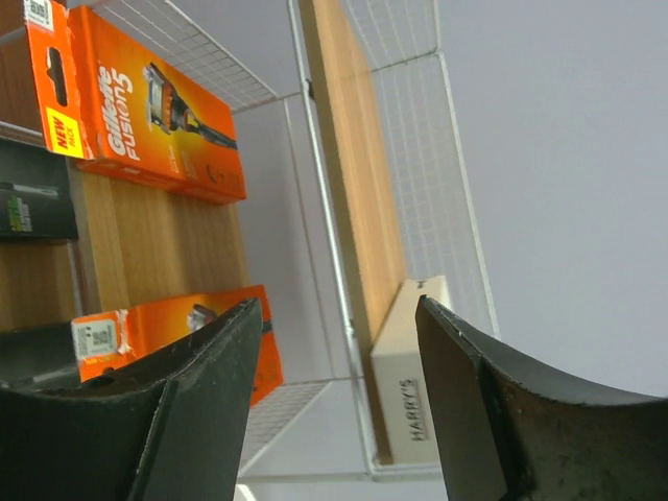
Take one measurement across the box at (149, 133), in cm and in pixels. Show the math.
True size ≈ 19.8 cm
Edge pixels: (30, 51), (243, 199)
Apparent size = √((243 − 30)² + (199 − 51)²) = 259 px
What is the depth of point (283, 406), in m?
0.348
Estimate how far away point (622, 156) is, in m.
0.409
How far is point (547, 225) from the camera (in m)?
0.430
